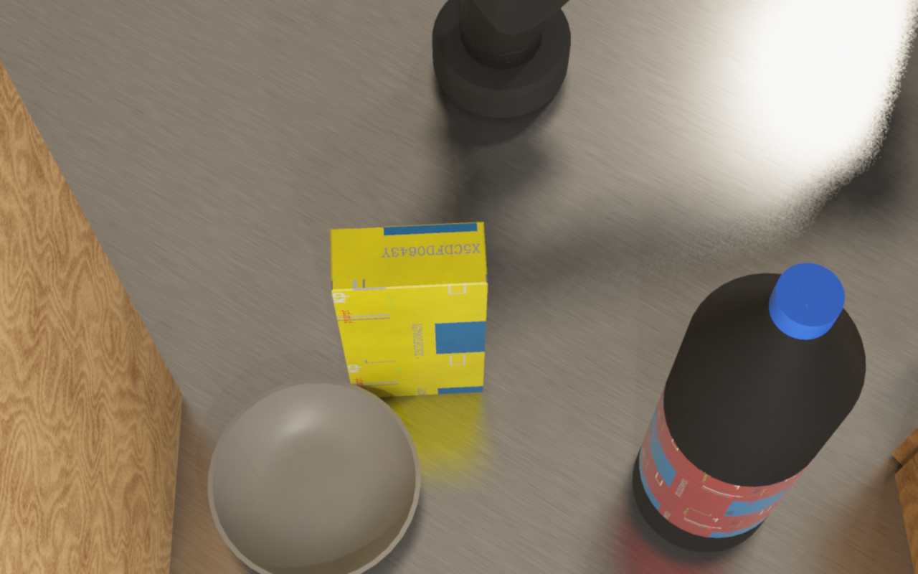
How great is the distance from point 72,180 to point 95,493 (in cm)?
34.7

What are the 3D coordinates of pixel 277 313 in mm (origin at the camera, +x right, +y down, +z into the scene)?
(-120, 17, 973)

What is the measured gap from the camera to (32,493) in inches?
24.27

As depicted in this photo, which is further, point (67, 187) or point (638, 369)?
point (638, 369)

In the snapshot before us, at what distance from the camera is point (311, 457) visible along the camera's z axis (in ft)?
3.052

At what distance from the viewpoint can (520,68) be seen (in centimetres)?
100.4

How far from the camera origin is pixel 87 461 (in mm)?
707

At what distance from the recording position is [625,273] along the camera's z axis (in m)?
0.983

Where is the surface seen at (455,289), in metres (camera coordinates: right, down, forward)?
(-0.002, 0.001, 0.790)

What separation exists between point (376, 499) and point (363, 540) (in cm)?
2.8

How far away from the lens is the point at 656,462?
831 millimetres

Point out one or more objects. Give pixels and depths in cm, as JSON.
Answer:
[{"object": "bottle", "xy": [747, 405], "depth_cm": 68.7}, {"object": "bowl", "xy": [314, 479], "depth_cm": 92.5}]

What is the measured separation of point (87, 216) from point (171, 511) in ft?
0.718

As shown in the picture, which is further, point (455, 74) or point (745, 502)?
point (455, 74)

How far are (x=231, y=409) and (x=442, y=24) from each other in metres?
0.302

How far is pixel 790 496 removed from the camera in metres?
0.924

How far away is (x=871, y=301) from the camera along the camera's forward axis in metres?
0.975

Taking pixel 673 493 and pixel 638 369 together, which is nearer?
pixel 673 493
